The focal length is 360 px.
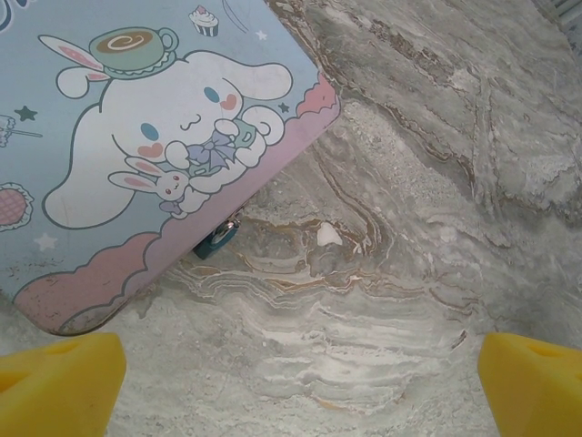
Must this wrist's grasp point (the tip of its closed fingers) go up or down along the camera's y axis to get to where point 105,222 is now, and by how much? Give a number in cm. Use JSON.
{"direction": "up", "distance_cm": 3.4}

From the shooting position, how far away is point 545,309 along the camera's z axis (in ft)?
1.205

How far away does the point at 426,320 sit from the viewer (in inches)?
11.29

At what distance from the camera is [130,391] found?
0.588 ft

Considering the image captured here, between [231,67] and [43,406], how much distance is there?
0.151 metres

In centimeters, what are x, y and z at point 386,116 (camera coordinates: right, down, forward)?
(8.5, -9.6, 33.2)

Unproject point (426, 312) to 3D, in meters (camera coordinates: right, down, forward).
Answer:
(0.106, 0.076, 0.288)

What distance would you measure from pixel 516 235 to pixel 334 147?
0.781ft

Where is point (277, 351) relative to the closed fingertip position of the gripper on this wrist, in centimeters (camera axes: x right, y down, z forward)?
(-1.2, 4.7, 12.8)

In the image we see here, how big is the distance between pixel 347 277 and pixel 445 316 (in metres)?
0.102

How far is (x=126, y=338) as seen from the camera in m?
0.185

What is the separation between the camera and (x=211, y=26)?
171 millimetres

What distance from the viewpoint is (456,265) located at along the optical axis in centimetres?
32.2

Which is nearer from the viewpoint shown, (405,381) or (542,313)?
(405,381)

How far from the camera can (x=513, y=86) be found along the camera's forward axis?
1.554ft

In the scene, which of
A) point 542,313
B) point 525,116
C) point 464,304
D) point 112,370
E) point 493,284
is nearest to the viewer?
point 112,370

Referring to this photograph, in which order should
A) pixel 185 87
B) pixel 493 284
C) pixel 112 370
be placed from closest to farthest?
1. pixel 112 370
2. pixel 185 87
3. pixel 493 284

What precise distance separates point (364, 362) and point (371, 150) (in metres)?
0.172

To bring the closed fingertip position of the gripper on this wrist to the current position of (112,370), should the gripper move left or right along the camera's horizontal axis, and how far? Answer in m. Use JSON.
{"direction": "left", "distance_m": 0.047}

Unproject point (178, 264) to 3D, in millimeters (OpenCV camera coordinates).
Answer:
(-68, 26, 208)

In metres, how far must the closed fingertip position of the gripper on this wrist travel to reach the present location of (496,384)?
0.048

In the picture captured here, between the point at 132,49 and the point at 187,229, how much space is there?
8.0cm

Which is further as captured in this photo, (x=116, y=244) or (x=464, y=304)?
(x=464, y=304)

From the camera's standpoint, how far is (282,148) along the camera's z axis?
17.2 centimetres

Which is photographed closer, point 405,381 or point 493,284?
point 405,381

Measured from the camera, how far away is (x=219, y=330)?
0.208 meters

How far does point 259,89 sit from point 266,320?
13.6cm
